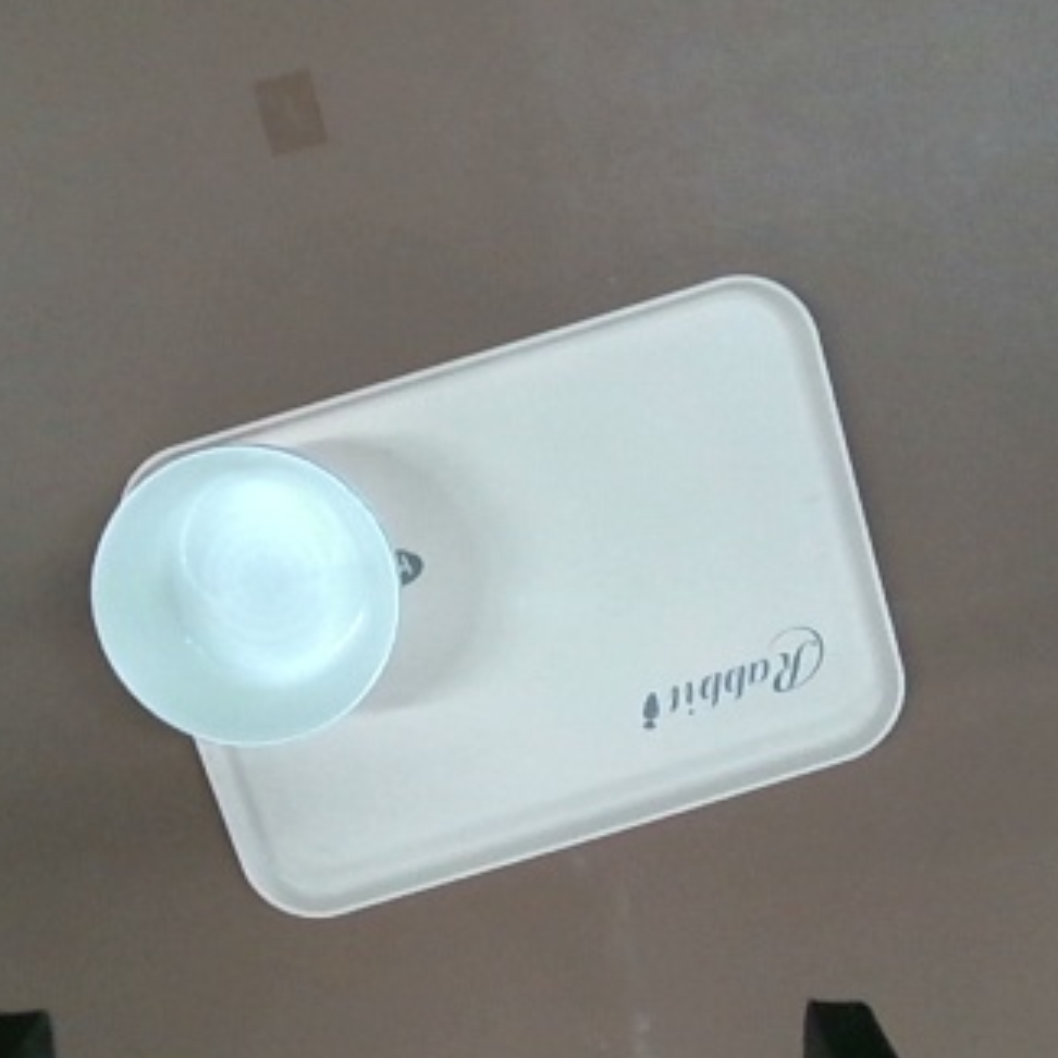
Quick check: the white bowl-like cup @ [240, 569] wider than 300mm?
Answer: No.
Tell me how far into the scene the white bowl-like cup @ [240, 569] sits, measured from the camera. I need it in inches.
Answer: From the lens, the white bowl-like cup @ [240, 569] is about 20.8in away.
